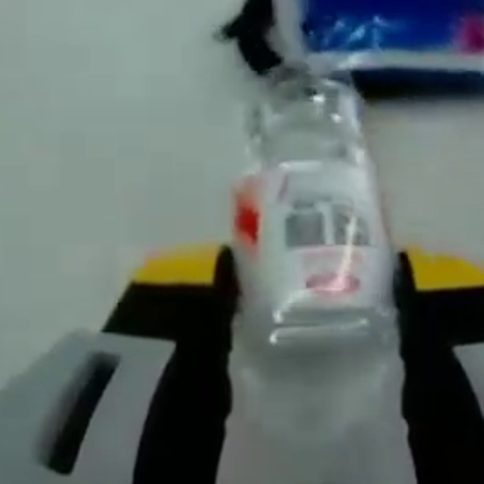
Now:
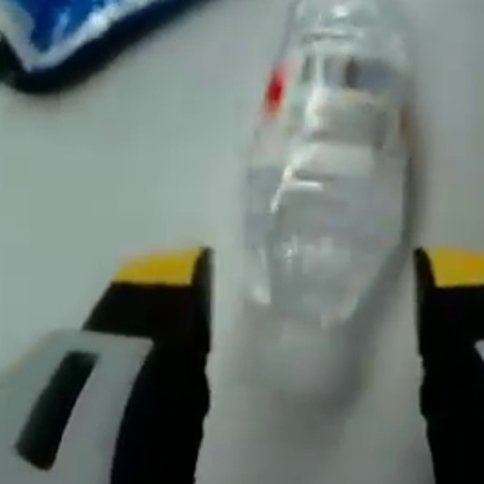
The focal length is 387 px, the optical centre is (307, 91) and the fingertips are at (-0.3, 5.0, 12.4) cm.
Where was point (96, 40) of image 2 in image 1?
[367, 73]
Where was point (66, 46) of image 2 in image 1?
[337, 60]
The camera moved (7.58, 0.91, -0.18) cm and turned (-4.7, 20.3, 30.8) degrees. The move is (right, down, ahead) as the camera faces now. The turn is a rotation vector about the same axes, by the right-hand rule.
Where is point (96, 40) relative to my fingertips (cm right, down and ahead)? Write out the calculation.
Match in image 1: (367, 73)
Lens distortion: too large to triangulate
Depth by eye ≈ 20.9 cm
Right of the camera ≈ -12.8 cm
Down from the camera ≈ -3.1 cm
Offset = (right, down, depth) - fingertips = (-12.8, -3.1, 20.9) - (-0.3, 5.0, 12.4) = (-12.5, -8.1, 8.5) cm
Would the fingertips close on that exact spot? no
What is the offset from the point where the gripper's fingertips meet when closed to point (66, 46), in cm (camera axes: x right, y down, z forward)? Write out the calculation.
Match in image 1: (337, 60)
Lens distortion: too large to triangulate
Depth by eye ≈ 19.8 cm
Right of the camera ≈ -14.5 cm
Down from the camera ≈ -2.7 cm
Offset = (right, down, depth) - fingertips = (-14.5, -2.7, 19.8) - (-0.3, 5.0, 12.4) = (-14.2, -7.7, 7.4) cm
Would the fingertips close on that exact spot? no
